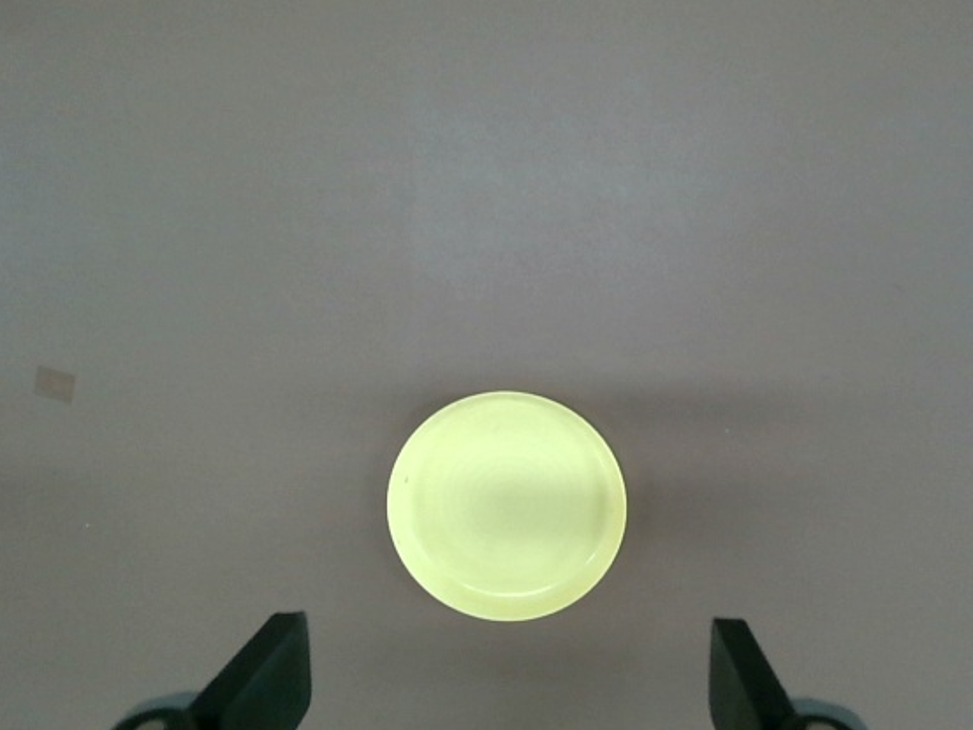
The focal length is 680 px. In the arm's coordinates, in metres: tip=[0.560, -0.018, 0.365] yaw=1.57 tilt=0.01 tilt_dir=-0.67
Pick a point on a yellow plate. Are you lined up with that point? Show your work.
Yellow plate: at (507, 495)
Going straight down, the gripper lands at: (545, 403)
Gap right in the image ~ -0.031 m
Gap up in the image ~ -0.074 m
Image right, in the arm's axes = (cos(yaw), sin(yaw)) = (cos(1.57), sin(1.57)) = (0.001, 1.000)
Image up, in the arm's axes = (-sin(yaw), cos(yaw)) = (-1.000, 0.001)
Move = gap right * image right + gap up * image up = -0.031 * (0.001, 1.000) + (-0.074) * (-1.000, 0.001) = (0.074, -0.031) m
New position = tip + move = (0.560, -0.018) + (0.074, -0.031) = (0.634, -0.049) m
Distance to move = sqrt(0.074**2 + (-0.031)**2) = 0.080 m
Lined up (within 0.02 m)? 0.080 >= 0.02, so no
